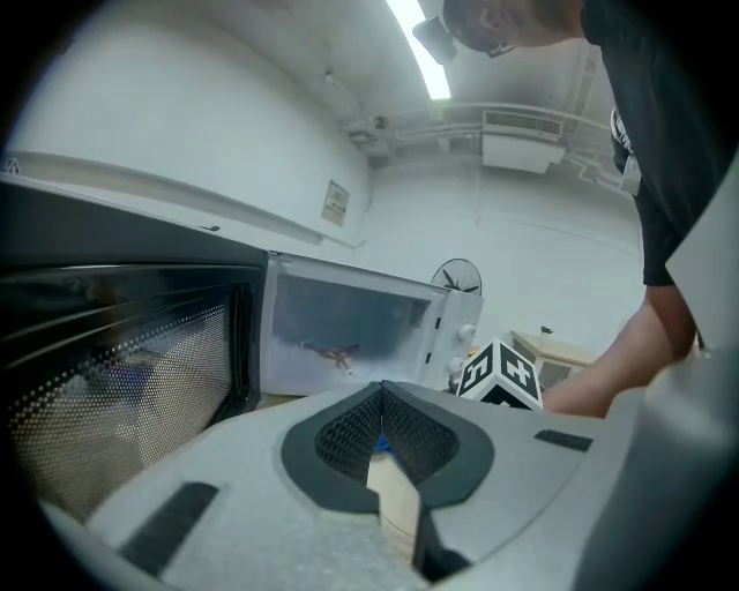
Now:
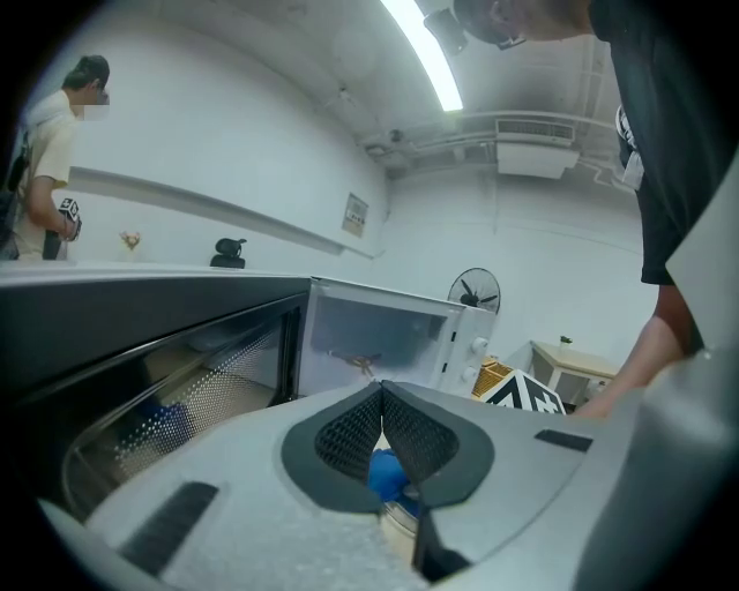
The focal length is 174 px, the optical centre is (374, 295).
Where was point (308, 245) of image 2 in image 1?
[286, 233]
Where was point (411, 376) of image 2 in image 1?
[393, 369]
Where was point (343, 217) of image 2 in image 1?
[323, 205]
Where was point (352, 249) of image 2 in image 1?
[332, 238]
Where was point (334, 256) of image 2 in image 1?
[312, 245]
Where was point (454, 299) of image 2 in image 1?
[437, 285]
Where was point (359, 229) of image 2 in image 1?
[340, 217]
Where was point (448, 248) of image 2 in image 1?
[430, 239]
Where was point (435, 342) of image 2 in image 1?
[418, 329]
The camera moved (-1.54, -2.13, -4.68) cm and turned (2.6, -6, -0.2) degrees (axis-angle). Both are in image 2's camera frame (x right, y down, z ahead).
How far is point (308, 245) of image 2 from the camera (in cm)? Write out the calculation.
In image 1: (286, 233)
Lens distortion: too large to triangulate
Depth by eye ~ 202.9 cm
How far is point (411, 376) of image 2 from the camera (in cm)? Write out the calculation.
In image 1: (393, 369)
Lens distortion: small
Without the rotation = (393, 369) rotated by (-2.6, 6, 0.2) degrees = (412, 380)
Shift in y = 380 - 376 = 4 px, too small to triangulate
Depth by eye ~ 42.8 cm
